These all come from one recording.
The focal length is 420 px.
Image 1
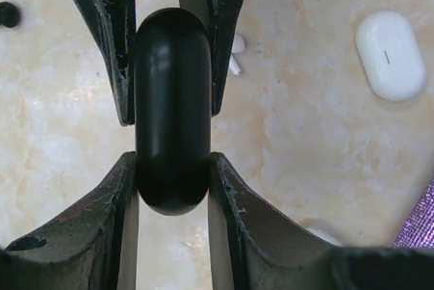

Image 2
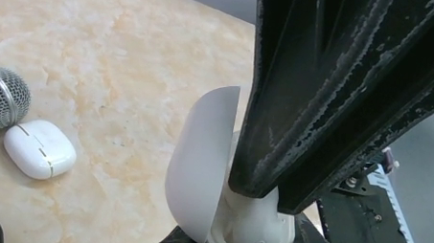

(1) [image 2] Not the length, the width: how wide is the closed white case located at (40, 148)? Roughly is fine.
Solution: 44 millimeters.
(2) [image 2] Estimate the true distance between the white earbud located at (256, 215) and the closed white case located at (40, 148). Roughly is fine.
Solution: 276 millimeters.
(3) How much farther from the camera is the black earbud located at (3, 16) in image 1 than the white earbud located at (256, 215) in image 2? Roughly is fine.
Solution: 231 millimeters.
